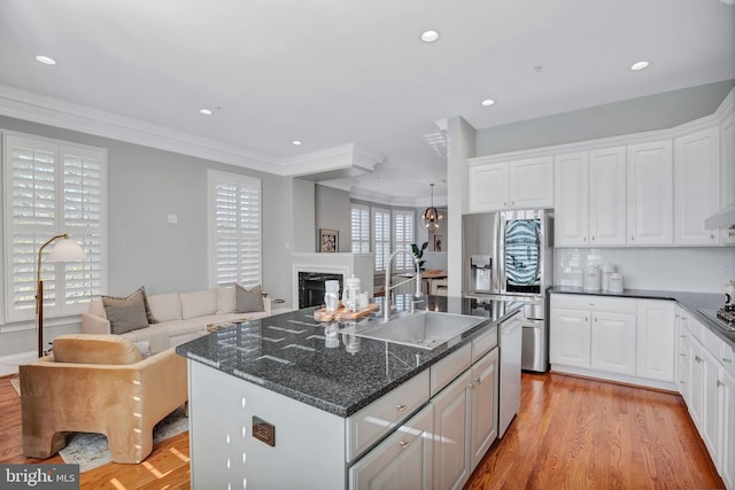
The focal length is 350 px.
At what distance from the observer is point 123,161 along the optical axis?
4.32 m

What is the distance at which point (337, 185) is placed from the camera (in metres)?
7.71

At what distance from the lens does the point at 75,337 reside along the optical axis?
2.23m

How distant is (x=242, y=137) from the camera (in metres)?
4.96

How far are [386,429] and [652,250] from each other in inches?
152

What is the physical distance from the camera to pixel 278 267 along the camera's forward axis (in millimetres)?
6289

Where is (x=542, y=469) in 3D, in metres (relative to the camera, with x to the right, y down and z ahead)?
(1.08, 1.39, 2.16)

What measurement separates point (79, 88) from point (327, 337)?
12.1 feet

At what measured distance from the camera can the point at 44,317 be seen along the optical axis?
3709mm

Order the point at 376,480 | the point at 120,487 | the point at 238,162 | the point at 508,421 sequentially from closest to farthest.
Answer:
the point at 376,480, the point at 120,487, the point at 508,421, the point at 238,162

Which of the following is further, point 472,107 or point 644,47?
point 472,107

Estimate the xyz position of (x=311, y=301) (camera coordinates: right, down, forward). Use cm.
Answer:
(-101, 103, 639)

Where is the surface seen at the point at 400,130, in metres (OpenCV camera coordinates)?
(0.43, -1.52, 4.65)

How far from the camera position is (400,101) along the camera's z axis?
12.2 feet

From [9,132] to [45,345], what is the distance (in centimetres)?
224

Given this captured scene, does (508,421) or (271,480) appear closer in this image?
(271,480)

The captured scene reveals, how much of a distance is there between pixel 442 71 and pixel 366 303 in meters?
2.15

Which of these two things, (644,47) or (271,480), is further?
(644,47)

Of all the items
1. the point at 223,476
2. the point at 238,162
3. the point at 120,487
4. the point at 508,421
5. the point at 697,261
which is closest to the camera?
the point at 223,476

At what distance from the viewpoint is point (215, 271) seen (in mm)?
5285

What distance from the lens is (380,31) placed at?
99.2 inches

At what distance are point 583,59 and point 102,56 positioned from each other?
391 cm

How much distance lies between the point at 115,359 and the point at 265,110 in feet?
9.53
